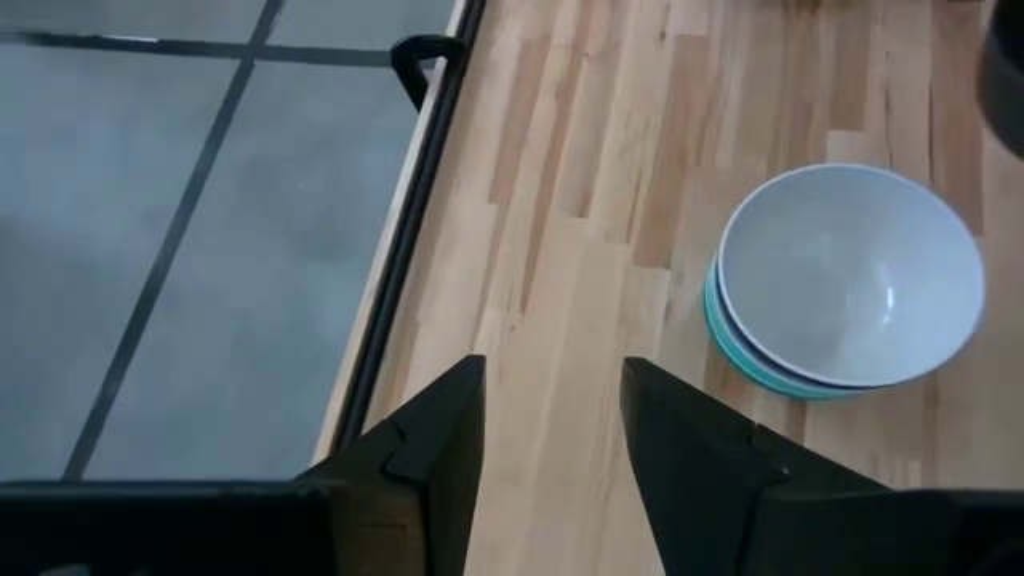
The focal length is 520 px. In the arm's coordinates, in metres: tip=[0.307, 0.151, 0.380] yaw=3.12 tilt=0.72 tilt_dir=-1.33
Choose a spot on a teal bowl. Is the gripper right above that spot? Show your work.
Teal bowl: at (756, 370)
Spot straight below the gripper: (625, 455)
Gap right in the picture ≈ 0.101 m
Gap up in the picture ≈ 0.055 m
Picture right, in the arm's axes = (cos(yaw), sin(yaw)) = (cos(3.12), sin(3.12)) = (-1.000, 0.022)
Picture up, in the arm's axes = (-sin(yaw), cos(yaw)) = (-0.022, -1.000)
Move = gap right × picture right + gap up × picture up = 0.101 × (-1.000, 0.022) + 0.055 × (-0.022, -1.000) = (-0.102, -0.053) m
Target = tip + move = (0.307, 0.151) + (-0.102, -0.053) = (0.205, 0.098) m
Length of the move = √((-0.102)² + (-0.053)²) = 0.115 m
Lined up (within 0.02 m)? 0.115 ≥ 0.02, so no
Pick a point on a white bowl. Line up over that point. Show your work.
White bowl: at (852, 271)
Spot straight below the gripper: (625, 455)
Gap right in the picture ≈ 0.170 m
Gap up in the picture ≈ 0.118 m
Picture right, in the arm's axes = (cos(yaw), sin(yaw)) = (cos(3.12), sin(3.12)) = (-1.000, 0.022)
Picture up, in the arm's axes = (-sin(yaw), cos(yaw)) = (-0.022, -1.000)
Move = gap right × picture right + gap up × picture up = 0.170 × (-1.000, 0.022) + 0.118 × (-0.022, -1.000) = (-0.173, -0.114) m
Target = tip + move = (0.307, 0.151) + (-0.173, -0.114) = (0.134, 0.037) m
Length of the move = √((-0.173)² + (-0.114)²) = 0.207 m
Already lined up (within 0.02 m)? 0.207 ≥ 0.02, so no
